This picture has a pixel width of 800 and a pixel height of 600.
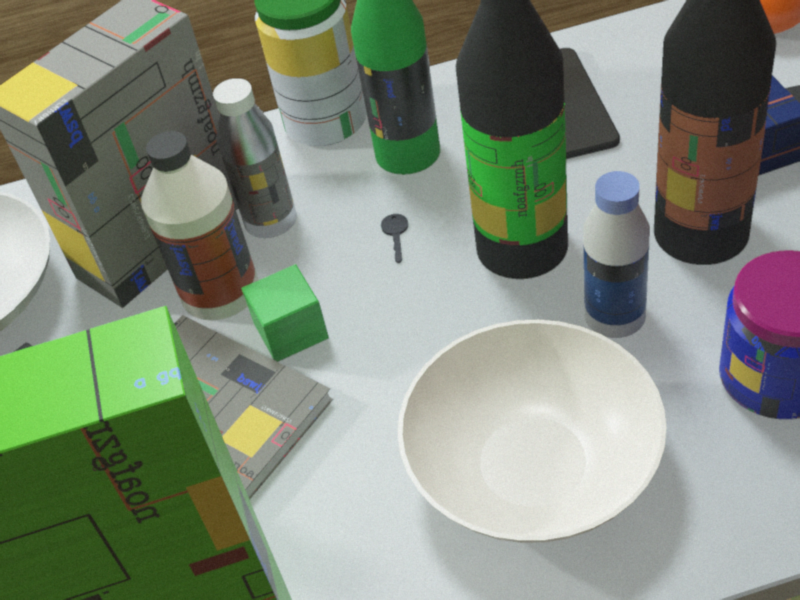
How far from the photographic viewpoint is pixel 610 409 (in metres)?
0.813

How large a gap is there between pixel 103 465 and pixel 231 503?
73mm

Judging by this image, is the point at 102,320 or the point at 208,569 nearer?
the point at 208,569

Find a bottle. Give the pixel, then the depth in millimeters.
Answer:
[253, 161], 931 millimeters

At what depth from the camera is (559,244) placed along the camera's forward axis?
3.007 feet

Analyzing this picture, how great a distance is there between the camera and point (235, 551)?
1.926 feet

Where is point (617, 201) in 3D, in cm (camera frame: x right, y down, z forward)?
(14.7, -6.7, 78.0)

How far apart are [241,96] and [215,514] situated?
431 millimetres

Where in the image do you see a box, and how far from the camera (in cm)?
[104, 134], 86.6 cm

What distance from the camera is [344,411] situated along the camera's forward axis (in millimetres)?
863

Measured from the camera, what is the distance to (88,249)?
3.014 feet

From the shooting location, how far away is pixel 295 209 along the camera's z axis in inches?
39.60

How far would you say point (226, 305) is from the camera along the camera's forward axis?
93.0 cm

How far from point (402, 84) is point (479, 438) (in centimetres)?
30.9

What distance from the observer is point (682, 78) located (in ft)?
2.593

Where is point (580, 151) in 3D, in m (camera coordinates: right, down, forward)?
(0.157, -0.130, 1.007)

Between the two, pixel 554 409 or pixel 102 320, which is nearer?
pixel 554 409

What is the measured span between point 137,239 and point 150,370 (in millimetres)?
458

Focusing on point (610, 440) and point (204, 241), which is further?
point (204, 241)
